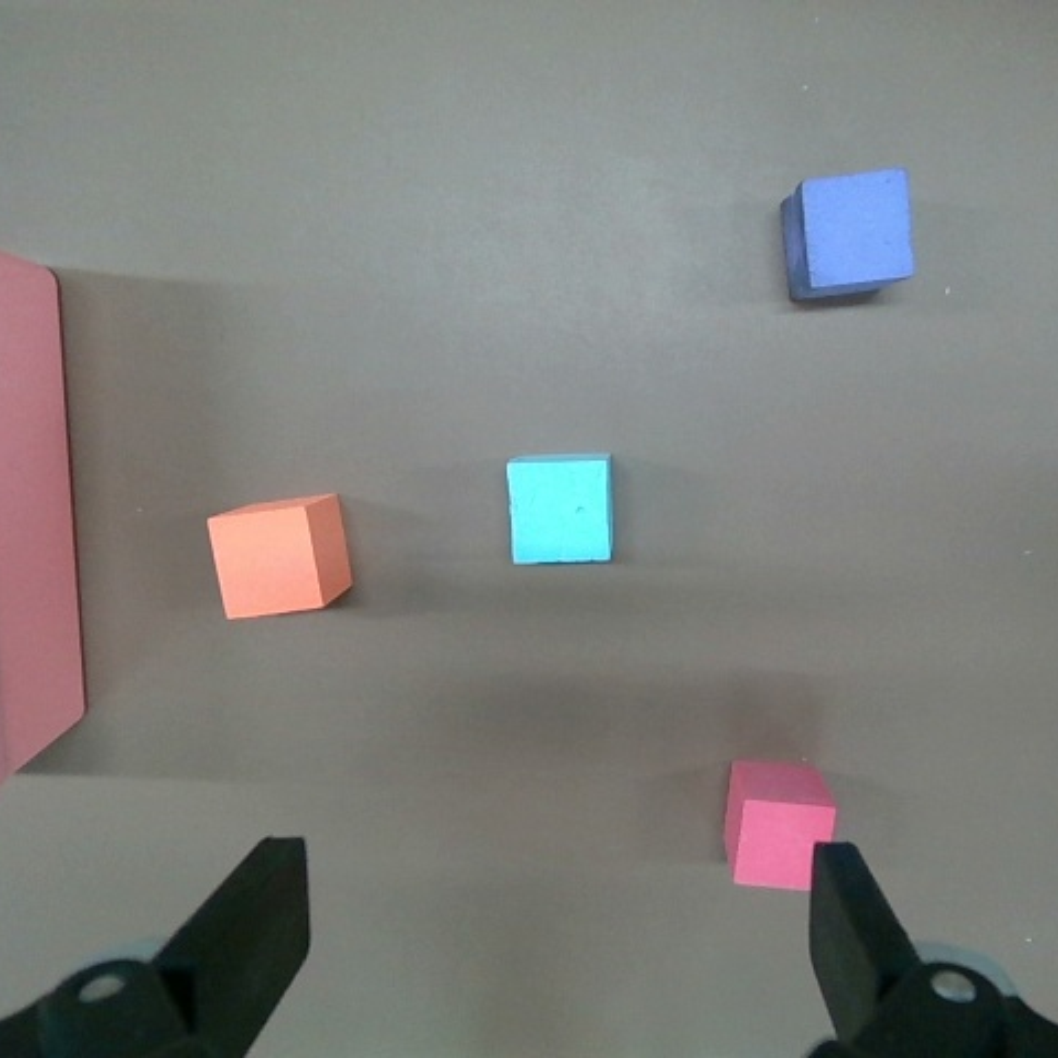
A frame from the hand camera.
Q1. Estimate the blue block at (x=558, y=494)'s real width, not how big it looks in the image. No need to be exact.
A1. 59 mm

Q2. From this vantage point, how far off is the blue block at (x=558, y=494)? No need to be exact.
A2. 496 mm

